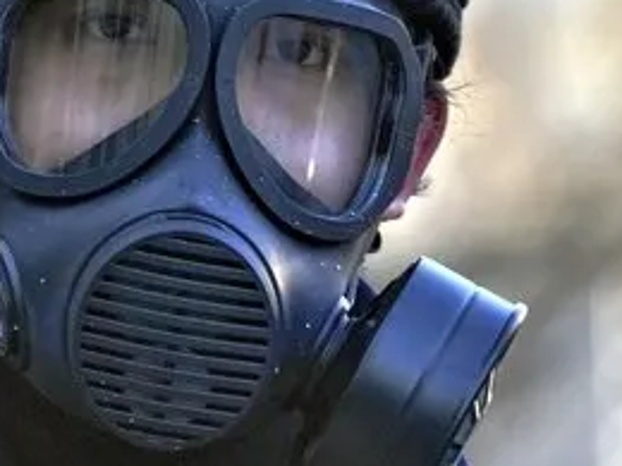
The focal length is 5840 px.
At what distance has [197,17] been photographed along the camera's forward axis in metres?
4.70

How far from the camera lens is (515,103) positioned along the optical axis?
3205cm

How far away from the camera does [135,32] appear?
15.6ft

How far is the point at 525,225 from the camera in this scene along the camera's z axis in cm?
3299

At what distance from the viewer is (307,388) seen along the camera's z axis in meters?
4.76

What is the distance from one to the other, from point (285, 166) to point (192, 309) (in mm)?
280

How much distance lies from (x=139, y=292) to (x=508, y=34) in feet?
88.2

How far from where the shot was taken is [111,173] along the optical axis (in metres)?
4.63

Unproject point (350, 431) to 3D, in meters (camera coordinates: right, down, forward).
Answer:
(0.03, 0.16, 4.69)

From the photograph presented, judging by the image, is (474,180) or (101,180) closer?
(101,180)

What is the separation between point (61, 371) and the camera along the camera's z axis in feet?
15.0

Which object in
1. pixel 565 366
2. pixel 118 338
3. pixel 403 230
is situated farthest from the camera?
pixel 565 366

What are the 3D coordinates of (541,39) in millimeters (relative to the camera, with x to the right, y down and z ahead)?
(1253, -1052, 31718)

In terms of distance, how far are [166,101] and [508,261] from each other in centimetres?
2871

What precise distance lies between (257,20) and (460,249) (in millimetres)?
28032

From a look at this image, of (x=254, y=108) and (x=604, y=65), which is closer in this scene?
(x=254, y=108)

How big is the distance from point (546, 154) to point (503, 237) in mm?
663

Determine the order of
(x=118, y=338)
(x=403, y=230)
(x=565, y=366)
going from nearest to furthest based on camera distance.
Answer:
(x=118, y=338), (x=403, y=230), (x=565, y=366)

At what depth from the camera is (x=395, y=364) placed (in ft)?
15.6

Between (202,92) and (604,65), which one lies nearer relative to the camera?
(202,92)

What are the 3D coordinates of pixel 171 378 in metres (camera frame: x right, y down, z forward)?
(-0.11, 0.11, 4.53)

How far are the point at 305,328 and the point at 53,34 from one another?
0.34 meters

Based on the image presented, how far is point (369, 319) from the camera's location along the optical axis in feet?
15.9
